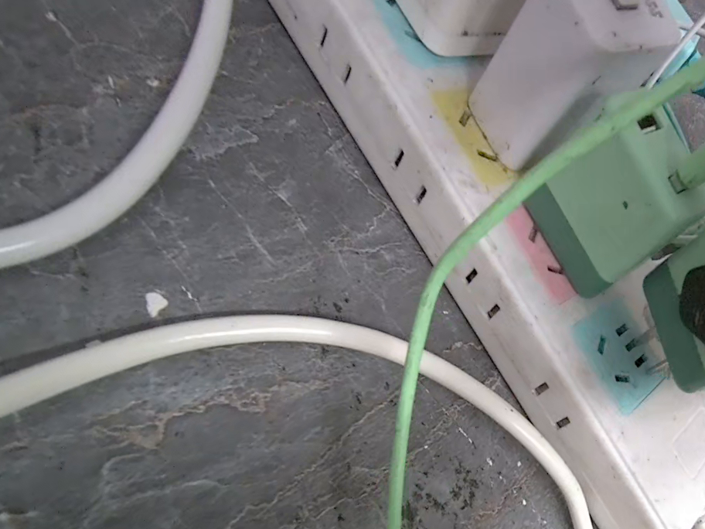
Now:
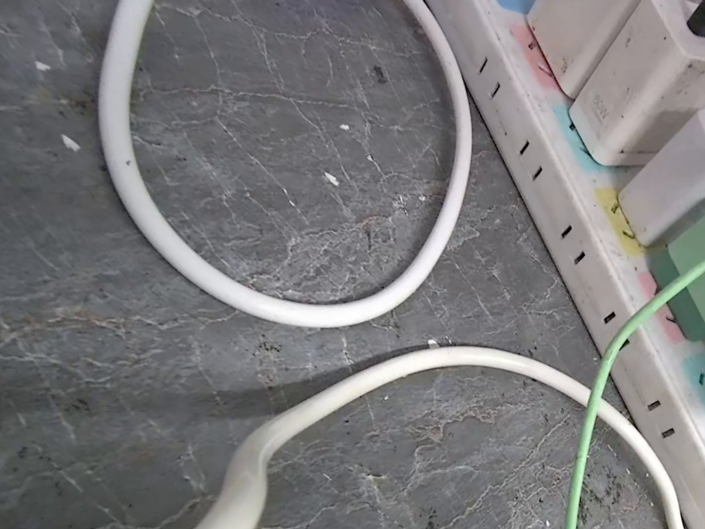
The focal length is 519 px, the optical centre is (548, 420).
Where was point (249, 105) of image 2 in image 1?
out of view
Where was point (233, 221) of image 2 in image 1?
out of view
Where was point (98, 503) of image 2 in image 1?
out of view
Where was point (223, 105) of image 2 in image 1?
out of view
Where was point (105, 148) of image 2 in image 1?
out of view
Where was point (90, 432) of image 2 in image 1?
out of view
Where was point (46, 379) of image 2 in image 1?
out of view
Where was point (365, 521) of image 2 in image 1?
out of view
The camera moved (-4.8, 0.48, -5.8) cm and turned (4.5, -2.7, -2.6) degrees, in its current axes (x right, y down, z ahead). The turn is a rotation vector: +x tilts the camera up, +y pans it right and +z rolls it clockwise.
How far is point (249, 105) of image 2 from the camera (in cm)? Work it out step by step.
Match in image 1: out of view, so can't triangulate
Depth ≈ 18.3 cm
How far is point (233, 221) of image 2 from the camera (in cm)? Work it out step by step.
Match in image 1: out of view, so can't triangulate
Depth ≈ 16.6 cm
